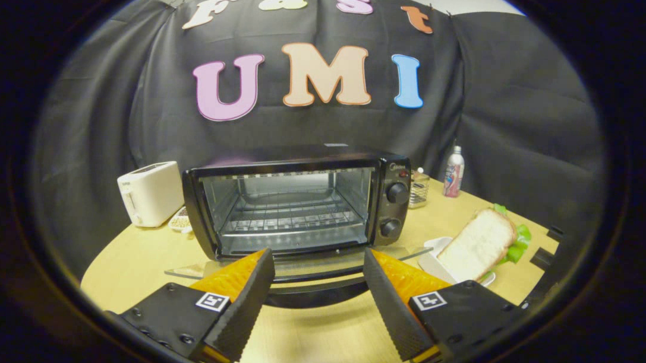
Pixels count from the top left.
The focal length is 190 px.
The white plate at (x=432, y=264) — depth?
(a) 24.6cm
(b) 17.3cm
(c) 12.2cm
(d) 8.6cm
a
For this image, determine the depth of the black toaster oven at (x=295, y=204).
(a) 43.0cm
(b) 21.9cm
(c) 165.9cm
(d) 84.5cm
a
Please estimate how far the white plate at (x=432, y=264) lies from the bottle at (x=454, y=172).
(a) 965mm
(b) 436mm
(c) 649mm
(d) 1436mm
b
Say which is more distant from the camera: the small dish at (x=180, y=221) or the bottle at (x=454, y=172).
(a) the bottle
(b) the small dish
a
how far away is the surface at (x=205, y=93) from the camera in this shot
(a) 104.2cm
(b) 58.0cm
b
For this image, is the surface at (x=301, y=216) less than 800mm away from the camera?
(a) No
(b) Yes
b
